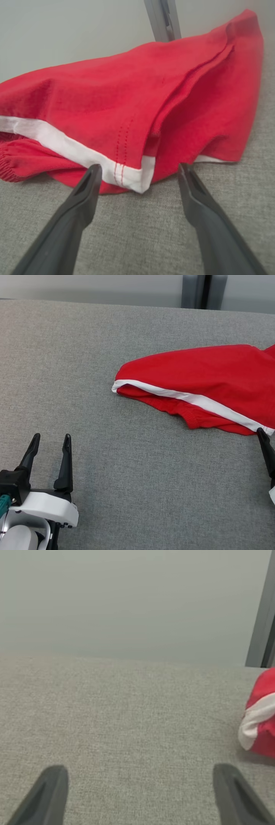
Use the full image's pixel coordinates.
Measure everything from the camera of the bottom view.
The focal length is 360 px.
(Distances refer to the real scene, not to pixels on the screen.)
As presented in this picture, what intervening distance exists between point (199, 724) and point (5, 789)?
14.3 cm

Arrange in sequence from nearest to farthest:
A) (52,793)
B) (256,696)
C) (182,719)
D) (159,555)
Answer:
(52,793), (256,696), (182,719), (159,555)

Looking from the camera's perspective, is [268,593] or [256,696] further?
[268,593]

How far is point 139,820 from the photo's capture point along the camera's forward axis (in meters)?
0.191

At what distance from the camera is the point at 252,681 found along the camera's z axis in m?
0.358

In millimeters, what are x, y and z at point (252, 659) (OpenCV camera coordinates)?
(206, -48, 662)

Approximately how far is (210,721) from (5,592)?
1.578 feet

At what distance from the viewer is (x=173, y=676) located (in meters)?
0.361

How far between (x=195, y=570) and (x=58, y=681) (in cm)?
34.5

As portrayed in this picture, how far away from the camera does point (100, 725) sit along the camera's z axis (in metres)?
0.272

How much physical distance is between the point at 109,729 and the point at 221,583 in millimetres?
415

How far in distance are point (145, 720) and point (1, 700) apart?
12.2cm

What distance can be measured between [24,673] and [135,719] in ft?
0.460

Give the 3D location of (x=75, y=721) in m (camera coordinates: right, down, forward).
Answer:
(-0.047, 0.026, 0.277)

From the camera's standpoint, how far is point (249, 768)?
22.9cm

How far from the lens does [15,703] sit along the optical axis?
0.299 meters

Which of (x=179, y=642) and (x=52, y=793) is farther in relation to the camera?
(x=179, y=642)

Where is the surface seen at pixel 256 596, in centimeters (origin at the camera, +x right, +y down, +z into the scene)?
(19.3, -14.6, 60.5)

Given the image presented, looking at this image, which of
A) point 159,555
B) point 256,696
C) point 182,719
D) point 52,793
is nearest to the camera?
point 52,793

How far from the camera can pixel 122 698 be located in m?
0.312

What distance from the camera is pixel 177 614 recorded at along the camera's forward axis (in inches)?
24.69

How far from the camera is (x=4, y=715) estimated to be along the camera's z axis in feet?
0.923
